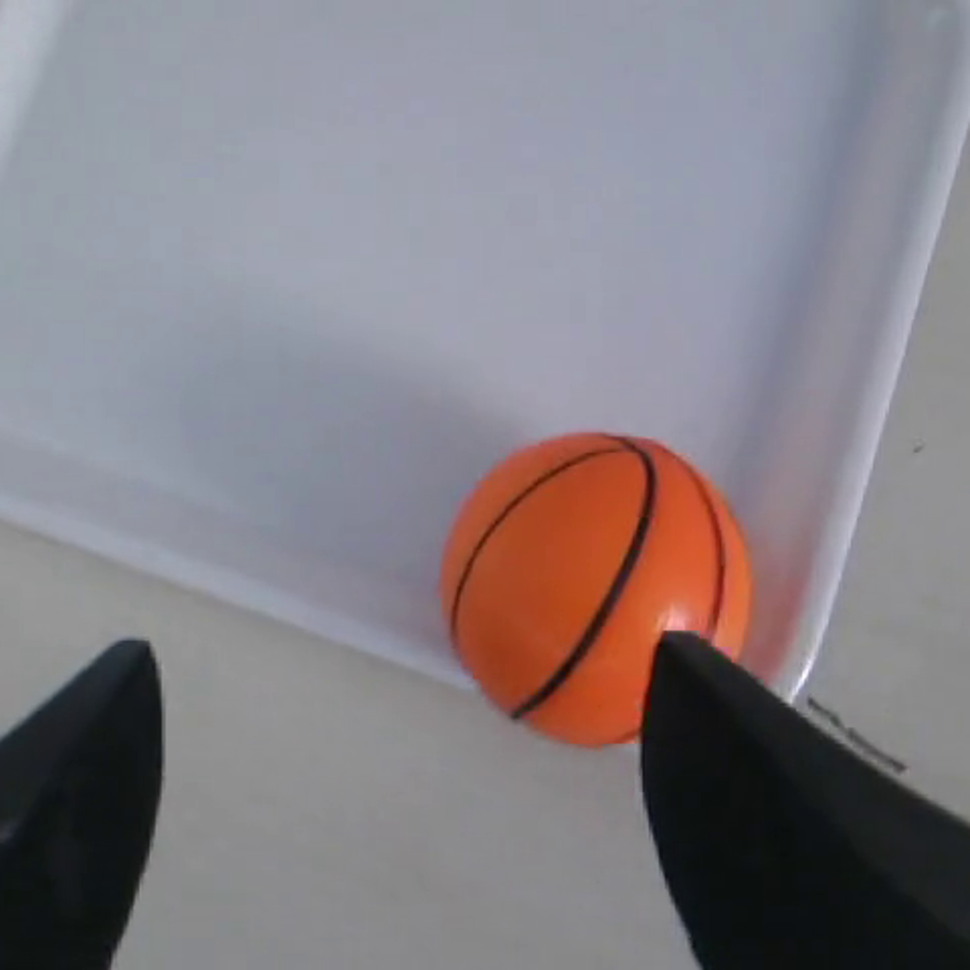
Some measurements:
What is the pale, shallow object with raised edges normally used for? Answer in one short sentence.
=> It is normally used for holding or carrying things.
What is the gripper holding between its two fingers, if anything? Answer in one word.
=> Nothing
Operator question: is the ball at 595,589 to the gripper's left in this view? True or false?
=> false
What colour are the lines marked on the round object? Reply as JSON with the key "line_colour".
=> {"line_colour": "black"}
How much reach is still needed along the approach axis to get level with the ball at 595,589 in mm?
=> 41
